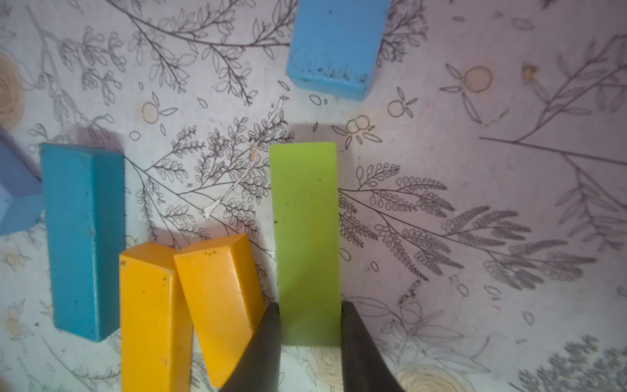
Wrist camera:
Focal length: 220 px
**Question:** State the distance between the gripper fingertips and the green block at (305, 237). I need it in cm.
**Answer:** 3.8

